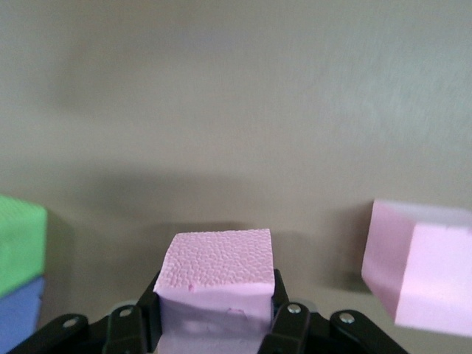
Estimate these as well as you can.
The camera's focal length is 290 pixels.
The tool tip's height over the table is 6.0 centimetres.
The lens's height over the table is 21.2 centimetres.
